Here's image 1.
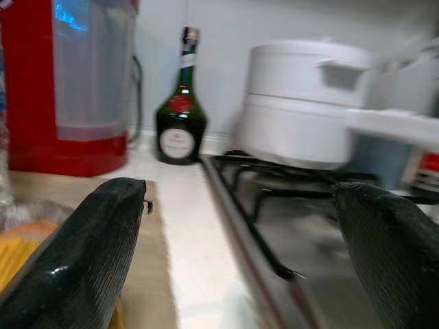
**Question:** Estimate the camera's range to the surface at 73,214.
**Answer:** 6.8 cm

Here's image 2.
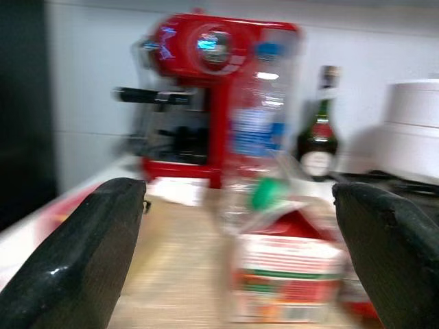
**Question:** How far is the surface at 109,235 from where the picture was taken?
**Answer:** 6.6 cm

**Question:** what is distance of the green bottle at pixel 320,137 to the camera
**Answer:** 58.6 cm

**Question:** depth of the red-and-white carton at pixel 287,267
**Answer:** 18.6 cm

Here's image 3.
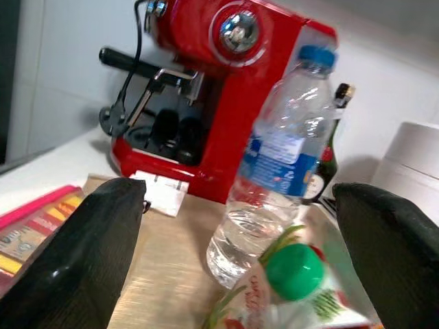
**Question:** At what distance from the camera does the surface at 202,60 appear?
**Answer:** 36.9 cm

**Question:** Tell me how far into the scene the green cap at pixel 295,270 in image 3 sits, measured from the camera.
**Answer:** 14.0 cm

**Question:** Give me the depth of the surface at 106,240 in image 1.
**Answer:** 6.6 cm

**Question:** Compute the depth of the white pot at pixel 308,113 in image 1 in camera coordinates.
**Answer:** 38.1 cm

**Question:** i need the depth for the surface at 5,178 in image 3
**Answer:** 31.2 cm

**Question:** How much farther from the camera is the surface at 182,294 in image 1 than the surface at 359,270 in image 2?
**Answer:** 12.0 cm

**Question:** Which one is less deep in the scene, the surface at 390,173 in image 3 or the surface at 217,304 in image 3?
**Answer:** the surface at 217,304 in image 3

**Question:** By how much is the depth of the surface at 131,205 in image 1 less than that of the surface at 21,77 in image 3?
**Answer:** 45.6 cm

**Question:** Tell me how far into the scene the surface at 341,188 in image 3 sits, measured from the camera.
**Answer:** 9.8 cm

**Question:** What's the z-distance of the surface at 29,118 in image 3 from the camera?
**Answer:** 57.7 cm

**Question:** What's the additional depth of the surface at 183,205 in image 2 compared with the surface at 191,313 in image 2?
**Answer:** 19.6 cm

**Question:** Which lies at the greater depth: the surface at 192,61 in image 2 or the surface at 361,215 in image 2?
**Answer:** the surface at 192,61 in image 2

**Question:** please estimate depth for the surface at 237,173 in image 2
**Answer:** 30.2 cm

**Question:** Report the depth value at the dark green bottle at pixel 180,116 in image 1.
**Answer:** 49.9 cm

